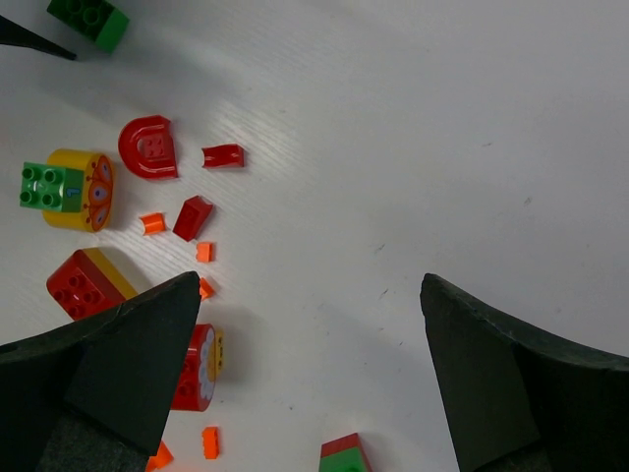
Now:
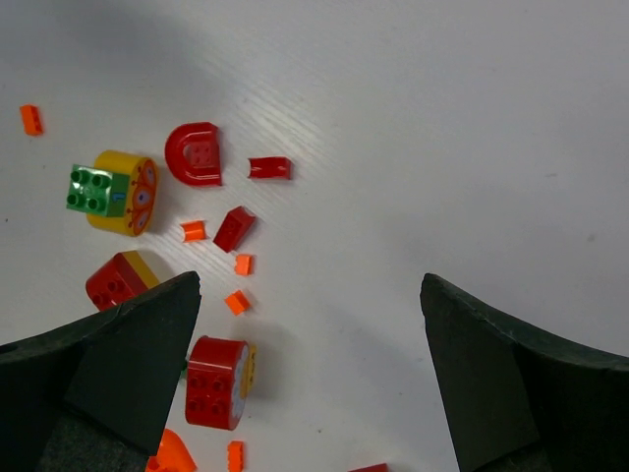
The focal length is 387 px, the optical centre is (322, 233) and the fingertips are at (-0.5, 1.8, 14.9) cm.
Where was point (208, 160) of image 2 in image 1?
[162, 153]
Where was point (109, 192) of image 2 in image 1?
[63, 187]
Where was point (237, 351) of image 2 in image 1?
[201, 333]
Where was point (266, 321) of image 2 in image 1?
[231, 305]
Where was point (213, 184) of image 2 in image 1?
[169, 176]
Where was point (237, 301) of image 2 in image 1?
[200, 288]
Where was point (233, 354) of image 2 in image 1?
[197, 336]
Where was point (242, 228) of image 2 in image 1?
[200, 216]
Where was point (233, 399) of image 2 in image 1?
[200, 380]
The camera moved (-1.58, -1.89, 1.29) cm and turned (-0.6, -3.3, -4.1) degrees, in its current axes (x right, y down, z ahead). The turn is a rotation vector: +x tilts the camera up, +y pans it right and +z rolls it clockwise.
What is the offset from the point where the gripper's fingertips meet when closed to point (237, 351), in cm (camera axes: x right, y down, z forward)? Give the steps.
Same point in image 1: (201, 333)
Lens distortion: small
Without the rotation = (201, 333) rotated by (0.6, 3.3, 4.1) degrees = (219, 319)
Parallax in y = 319 - 351 = -32 px
Pixels from centre = 319 - 233 = 86 px
Depth = (focal length * move down - pixels from centre * move ahead) / parallax = (387 * (-1.89) - 86 * 1.29) / (-32) = (-731.43 - 110.94) / (-32) = -842.37 / (-32) = 26.3 cm
Right of the camera = (x - centre x) * depth / focal length = (237 - 322) * 26.3 / 387 = -5.8 cm
Down from the camera = (y - centre y) * depth / focal length = (351 - 233) * 26.3 / 387 = 8.0 cm
Offset = (right, down, depth) - fingertips = (-5.8, 8.0, 26.3) - (-0.5, 1.8, 14.9) = (-5.3, 6.2, 11.4) cm
Between the fingers? no
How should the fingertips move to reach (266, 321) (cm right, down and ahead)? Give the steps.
Same point in image 1: (231, 305)
Lens distortion: small
Without the rotation = (231, 305) rotated by (0.6, 3.3, 4.1) degrees = (250, 294)
Parallax in y = 294 - 321 = -27 px
Pixels from centre = 294 - 233 = 61 px
Depth = (focal length * move down - pixels from centre * move ahead) / parallax = (387 * (-1.89) - 61 * 1.29) / (-27) = (-731.43 - 78.69) / (-27) = -810.12 / (-27) = 30.0 cm
Right of the camera = (x - centre x) * depth / focal length = (266 - 322) * 30.0 / 387 = -4.3 cm
Down from the camera = (y - centre y) * depth / focal length = (321 - 233) * 30.0 / 387 = 6.8 cm
Offset = (right, down, depth) - fingertips = (-4.3, 6.8, 30.0) - (-0.5, 1.8, 14.9) = (-3.8, 5.0, 15.1) cm
Between the fingers? no
